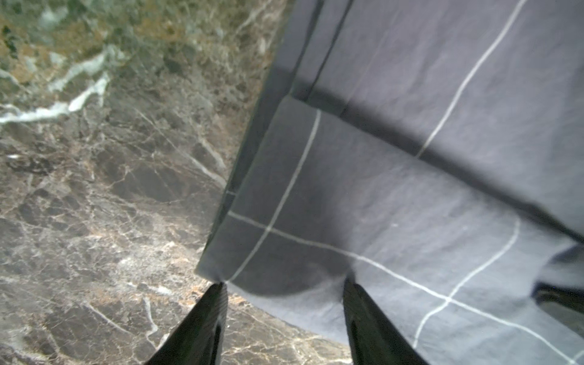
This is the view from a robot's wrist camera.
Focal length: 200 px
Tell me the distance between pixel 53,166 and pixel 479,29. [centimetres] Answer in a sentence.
They're about 19.6 cm apart.
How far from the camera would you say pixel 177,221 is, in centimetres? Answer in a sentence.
I'd say 11.7 cm.
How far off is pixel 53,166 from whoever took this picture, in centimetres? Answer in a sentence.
Its depth is about 10.8 cm.
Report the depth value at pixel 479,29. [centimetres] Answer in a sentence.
Its depth is about 6.7 cm.
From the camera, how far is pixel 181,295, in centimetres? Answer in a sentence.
That's 13.7 cm.
